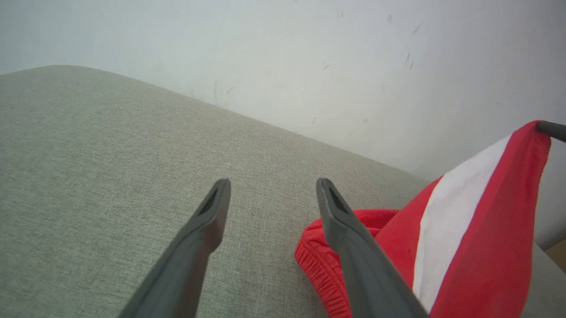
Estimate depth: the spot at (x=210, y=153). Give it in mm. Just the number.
279
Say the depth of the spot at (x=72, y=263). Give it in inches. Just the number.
6
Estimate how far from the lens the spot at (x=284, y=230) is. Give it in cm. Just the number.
22
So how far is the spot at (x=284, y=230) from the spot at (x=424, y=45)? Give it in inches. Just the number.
20
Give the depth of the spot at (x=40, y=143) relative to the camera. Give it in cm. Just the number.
21
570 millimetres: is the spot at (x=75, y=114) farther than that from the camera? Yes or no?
No.
